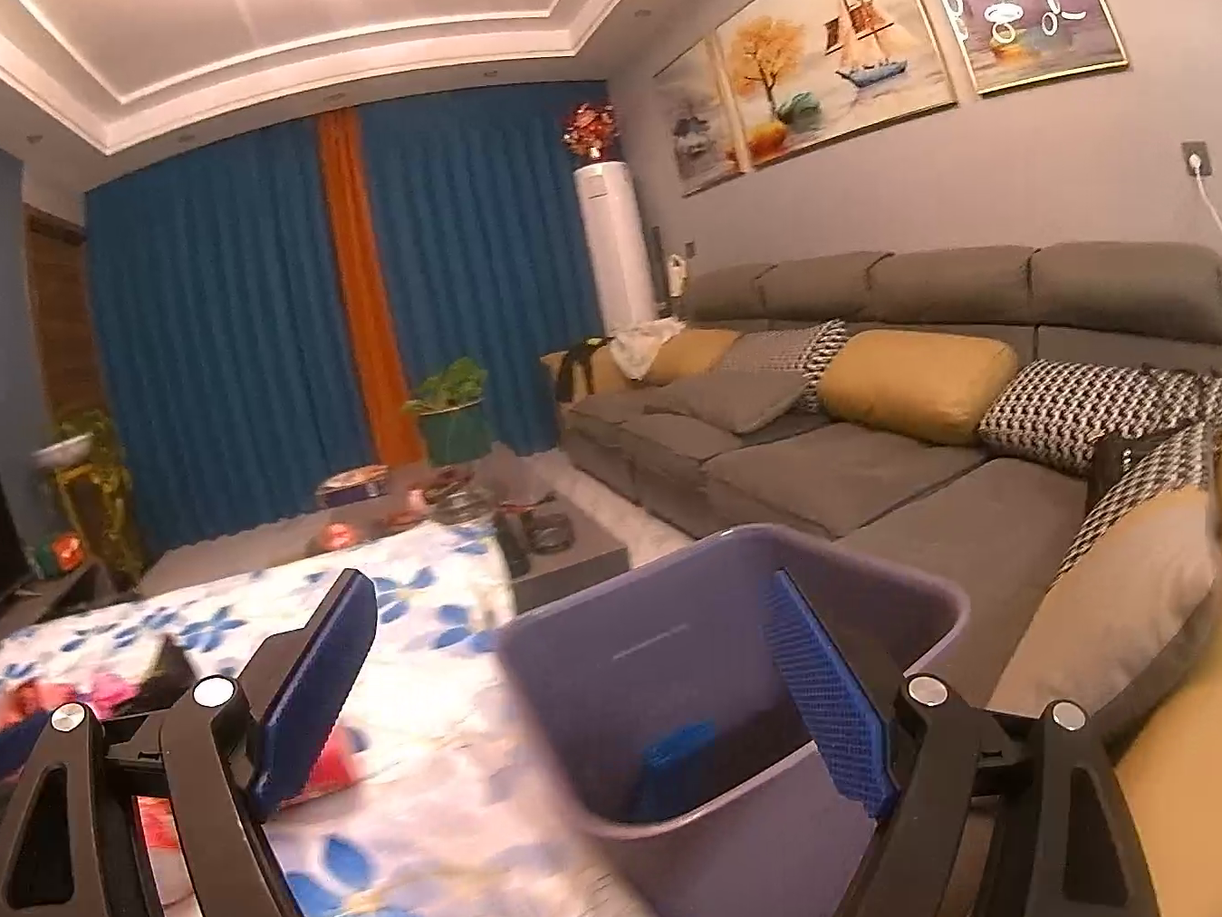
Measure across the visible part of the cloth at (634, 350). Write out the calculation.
Physical size ≈ 33.2 cm
Edges: (620, 368), (659, 319)
Size in the image = √((659 − 620)² + (368 − 319)²) = 63 px
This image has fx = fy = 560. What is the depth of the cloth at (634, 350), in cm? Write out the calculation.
Distance = focal length × physical size ÷ size in the image = 560 × 33.2 ÷ 63 = 295.1 cm
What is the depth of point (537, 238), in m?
3.468
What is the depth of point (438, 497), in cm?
107.5
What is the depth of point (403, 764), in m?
0.315
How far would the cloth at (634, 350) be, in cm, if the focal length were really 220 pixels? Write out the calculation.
Distance = focal length × physical size ÷ size in the image = 220 × 33.2 ÷ 63 = 115.9 cm
